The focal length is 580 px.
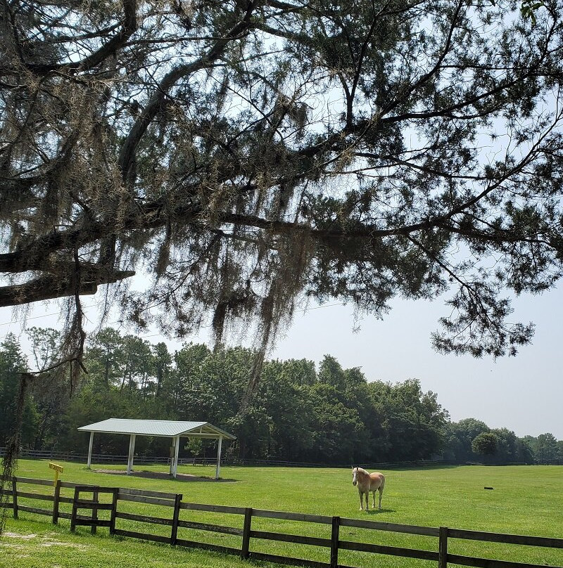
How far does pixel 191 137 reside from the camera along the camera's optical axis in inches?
182

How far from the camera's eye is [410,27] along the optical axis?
5328 mm

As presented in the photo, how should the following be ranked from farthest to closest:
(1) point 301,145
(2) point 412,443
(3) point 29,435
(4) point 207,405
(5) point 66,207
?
(2) point 412,443, (4) point 207,405, (3) point 29,435, (1) point 301,145, (5) point 66,207

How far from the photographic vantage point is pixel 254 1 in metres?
5.16

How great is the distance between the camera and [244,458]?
2195 inches

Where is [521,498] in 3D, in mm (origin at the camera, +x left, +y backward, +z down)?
(-10263, -24828, 9151)

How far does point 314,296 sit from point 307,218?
1593mm

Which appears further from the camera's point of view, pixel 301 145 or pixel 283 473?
pixel 283 473

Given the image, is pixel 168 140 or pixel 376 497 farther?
pixel 376 497

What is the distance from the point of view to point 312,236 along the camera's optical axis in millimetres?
4555

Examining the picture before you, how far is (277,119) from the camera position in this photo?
15.6 feet

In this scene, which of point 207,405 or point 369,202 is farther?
point 207,405

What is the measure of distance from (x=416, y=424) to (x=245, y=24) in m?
70.8

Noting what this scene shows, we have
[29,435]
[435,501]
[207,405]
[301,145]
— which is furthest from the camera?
[207,405]

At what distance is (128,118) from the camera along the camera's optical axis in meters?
5.31

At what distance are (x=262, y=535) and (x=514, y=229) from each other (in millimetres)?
6182

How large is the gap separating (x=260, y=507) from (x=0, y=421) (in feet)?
89.7

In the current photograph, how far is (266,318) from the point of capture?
453 centimetres

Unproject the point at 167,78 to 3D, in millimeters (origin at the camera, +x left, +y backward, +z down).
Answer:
(1008, -5156, -1826)

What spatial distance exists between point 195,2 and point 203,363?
4390 cm

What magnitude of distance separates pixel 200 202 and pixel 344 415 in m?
62.1

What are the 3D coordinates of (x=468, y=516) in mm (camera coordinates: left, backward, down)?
(-5790, -18016, 7207)

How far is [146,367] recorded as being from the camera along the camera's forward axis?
198ft
